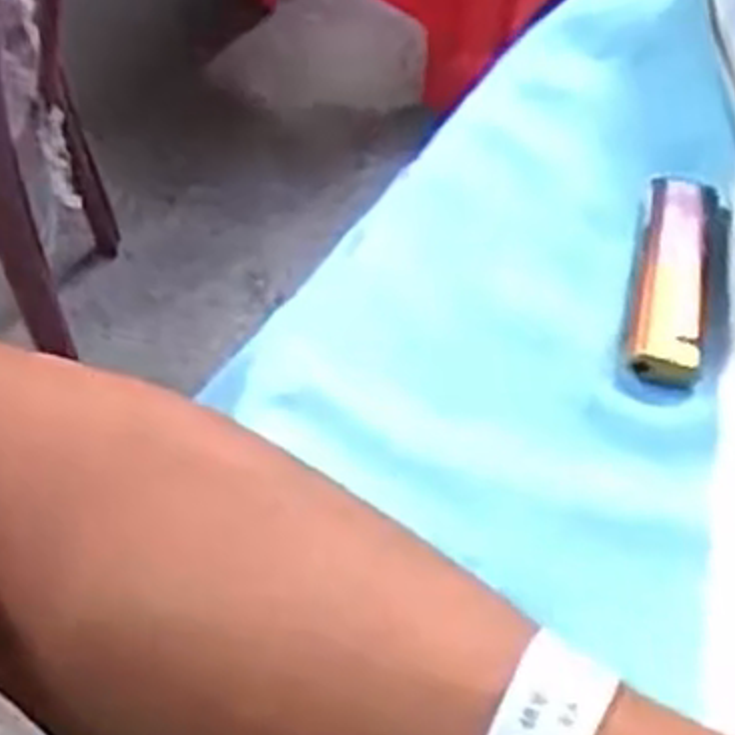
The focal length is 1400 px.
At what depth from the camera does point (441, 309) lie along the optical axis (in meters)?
0.46

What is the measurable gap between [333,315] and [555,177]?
0.10 metres

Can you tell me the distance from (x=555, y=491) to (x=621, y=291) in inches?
3.10

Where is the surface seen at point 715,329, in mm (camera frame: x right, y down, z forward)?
(111, -13, 457)

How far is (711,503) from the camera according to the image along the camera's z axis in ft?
1.38

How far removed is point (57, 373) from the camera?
37.3 cm

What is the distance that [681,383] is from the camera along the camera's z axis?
44.8cm

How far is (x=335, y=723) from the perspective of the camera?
0.33 metres

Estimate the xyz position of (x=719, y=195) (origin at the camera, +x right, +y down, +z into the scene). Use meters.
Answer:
(0.122, -0.060, 0.492)

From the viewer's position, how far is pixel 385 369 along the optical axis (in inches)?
17.87

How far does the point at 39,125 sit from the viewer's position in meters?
1.10

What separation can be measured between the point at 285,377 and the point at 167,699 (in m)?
0.14

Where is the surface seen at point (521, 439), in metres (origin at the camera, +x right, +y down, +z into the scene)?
(0.047, 0.022, 0.440)

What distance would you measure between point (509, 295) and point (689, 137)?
3.73 inches

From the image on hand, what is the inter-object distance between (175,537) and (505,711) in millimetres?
88

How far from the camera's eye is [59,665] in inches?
13.92

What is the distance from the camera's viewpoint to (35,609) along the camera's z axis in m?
0.35
